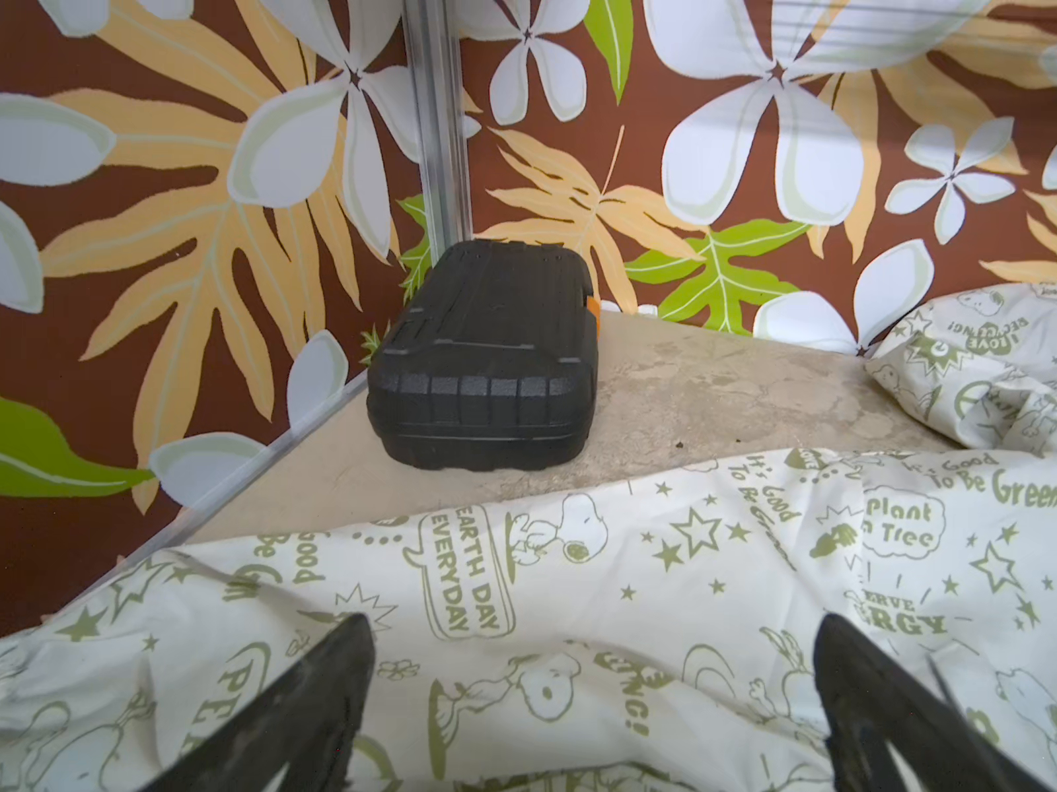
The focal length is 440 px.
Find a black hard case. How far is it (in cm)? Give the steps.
Pixel: (485, 364)
Edge pixels: (377, 352), (596, 358)
Size in pixels = √((596 - 377)² + (358 - 352)²) = 219 px
Physical size ≈ 13.4 cm
Depth = focal length × physical size / size in pixels = 440 × 13.4 / 219 = 26.9 cm
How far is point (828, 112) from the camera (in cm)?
39.1
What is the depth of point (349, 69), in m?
0.360
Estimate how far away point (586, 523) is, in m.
0.236
